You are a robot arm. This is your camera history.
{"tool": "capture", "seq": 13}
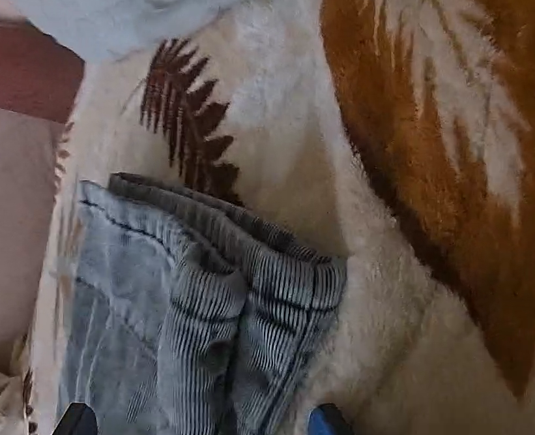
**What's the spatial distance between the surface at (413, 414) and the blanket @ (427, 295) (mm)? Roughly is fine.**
33 millimeters

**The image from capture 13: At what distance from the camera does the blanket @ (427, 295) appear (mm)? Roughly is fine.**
108 millimeters

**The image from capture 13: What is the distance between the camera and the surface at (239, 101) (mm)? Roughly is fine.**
195 millimeters

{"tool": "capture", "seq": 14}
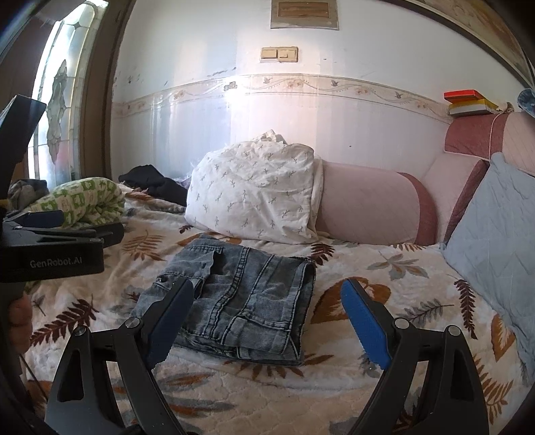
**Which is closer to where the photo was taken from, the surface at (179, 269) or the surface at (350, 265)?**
the surface at (179, 269)

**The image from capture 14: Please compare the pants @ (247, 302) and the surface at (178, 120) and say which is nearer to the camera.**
the pants @ (247, 302)

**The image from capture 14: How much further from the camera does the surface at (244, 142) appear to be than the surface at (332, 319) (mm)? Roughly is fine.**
359 millimeters

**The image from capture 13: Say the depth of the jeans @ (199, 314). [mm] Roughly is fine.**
133 millimeters

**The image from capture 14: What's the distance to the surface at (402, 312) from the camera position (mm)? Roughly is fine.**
271 millimeters

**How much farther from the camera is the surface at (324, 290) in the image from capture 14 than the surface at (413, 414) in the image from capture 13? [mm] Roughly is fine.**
250 millimeters

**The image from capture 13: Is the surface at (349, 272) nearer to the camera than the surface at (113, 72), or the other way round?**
the surface at (349, 272)

